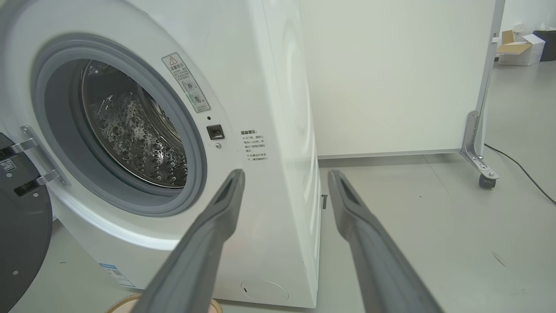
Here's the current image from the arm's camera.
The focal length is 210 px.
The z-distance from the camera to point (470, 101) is 0.77 meters.
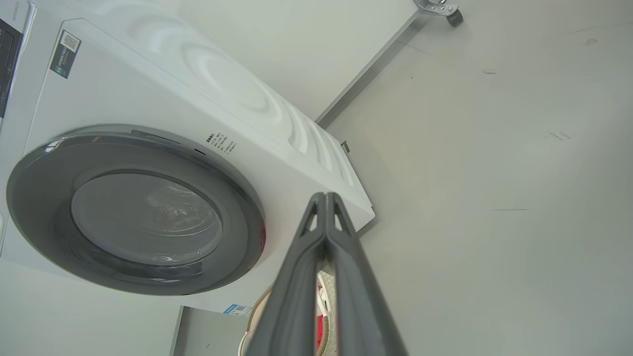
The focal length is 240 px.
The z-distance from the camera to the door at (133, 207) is 0.52 meters.
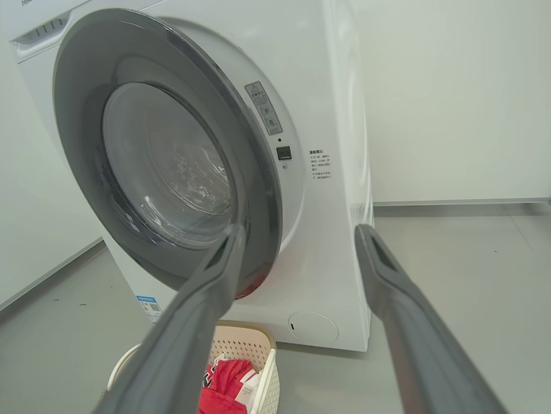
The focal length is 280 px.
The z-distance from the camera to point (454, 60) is 0.85 meters.
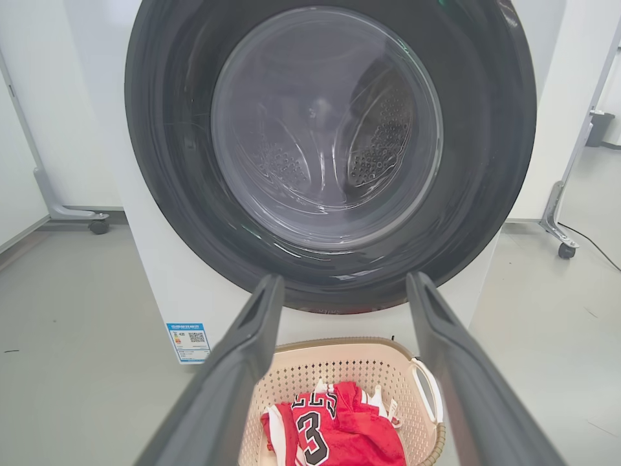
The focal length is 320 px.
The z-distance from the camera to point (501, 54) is 0.30 meters.
